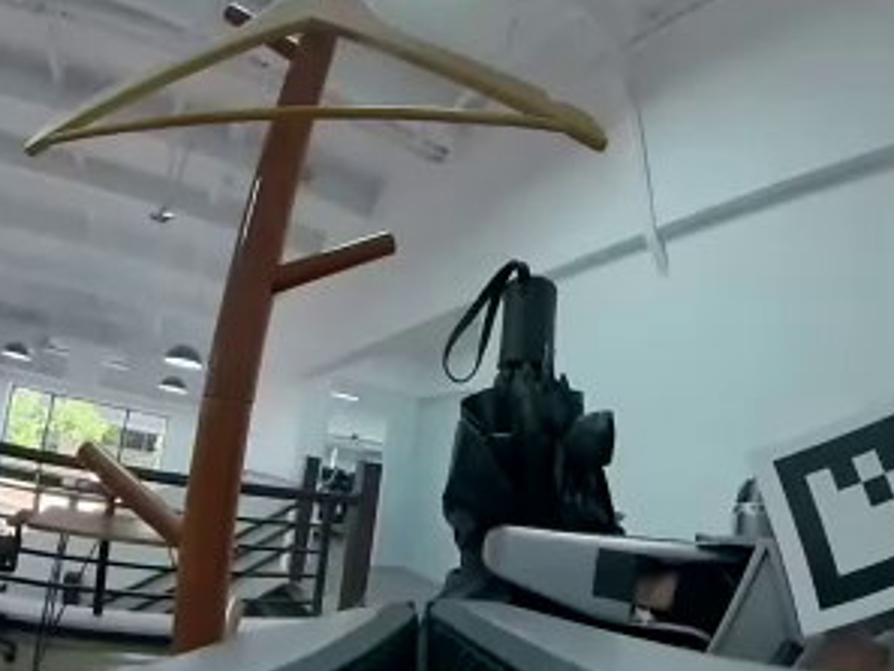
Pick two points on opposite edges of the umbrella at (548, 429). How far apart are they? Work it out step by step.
Actual size ≈ 7.9 cm
Opposite edges: (455, 434), (615, 427)
Size in pixels = √((615 - 455)² + (434 - 427)²) = 160 px
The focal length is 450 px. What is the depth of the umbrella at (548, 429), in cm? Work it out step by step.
Depth = focal length × actual size / size in pixels = 450 × 7.9 / 160 = 22.2 cm
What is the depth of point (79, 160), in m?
3.12
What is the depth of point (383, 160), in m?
3.38
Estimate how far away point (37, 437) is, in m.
4.07
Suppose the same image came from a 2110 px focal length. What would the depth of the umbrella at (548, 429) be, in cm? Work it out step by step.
Depth = focal length × actual size / size in pixels = 2110 × 7.9 / 160 = 104.2 cm
